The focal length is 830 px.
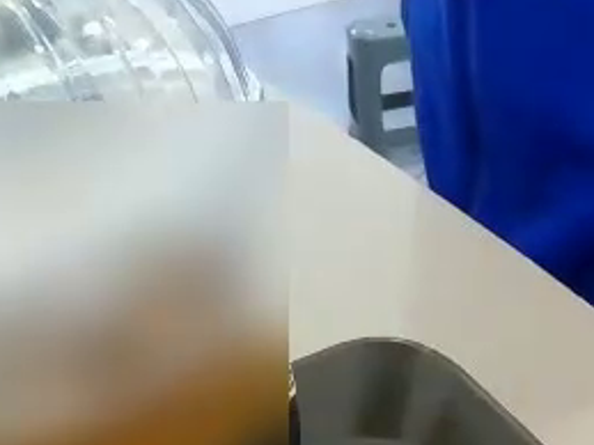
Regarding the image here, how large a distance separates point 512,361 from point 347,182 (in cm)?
18.1

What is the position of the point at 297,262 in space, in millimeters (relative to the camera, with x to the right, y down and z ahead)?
(0, 19, 392)

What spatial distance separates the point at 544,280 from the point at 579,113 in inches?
5.22

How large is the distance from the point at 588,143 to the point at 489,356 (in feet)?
0.60

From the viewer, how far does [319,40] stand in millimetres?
3922

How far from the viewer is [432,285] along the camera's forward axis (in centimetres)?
35.8

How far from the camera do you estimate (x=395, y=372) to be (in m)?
0.27

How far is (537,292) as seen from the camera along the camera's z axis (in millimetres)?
342

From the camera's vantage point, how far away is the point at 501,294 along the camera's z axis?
345mm

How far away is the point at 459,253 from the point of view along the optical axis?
1.243 feet

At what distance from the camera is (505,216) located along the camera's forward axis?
50.1 centimetres

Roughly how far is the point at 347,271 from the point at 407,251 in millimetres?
31

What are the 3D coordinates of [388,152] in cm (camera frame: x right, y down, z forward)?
(27.6, -21.3, 249.7)

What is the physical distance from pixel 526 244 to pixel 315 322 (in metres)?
0.19

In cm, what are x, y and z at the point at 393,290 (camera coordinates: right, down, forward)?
(4.2, 2.9, 36.1)

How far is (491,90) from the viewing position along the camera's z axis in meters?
0.47

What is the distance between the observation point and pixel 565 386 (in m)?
0.29
